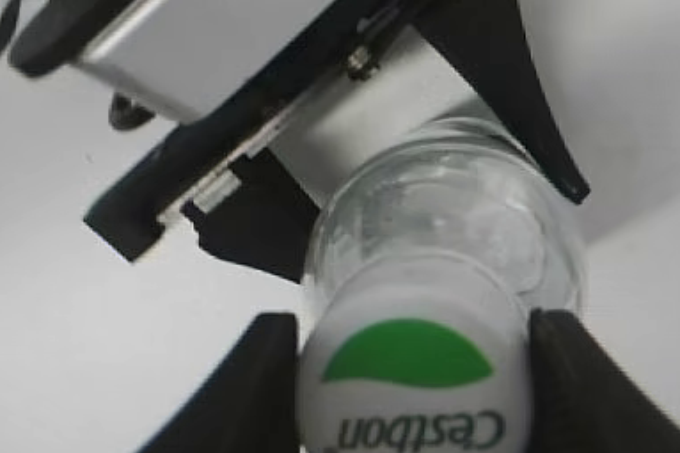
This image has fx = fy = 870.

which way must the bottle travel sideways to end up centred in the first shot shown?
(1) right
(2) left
2
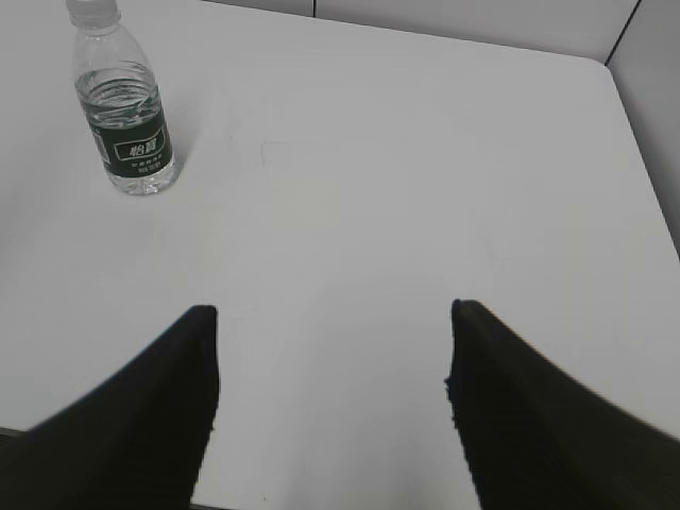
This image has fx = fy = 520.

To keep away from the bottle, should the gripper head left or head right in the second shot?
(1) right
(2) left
1
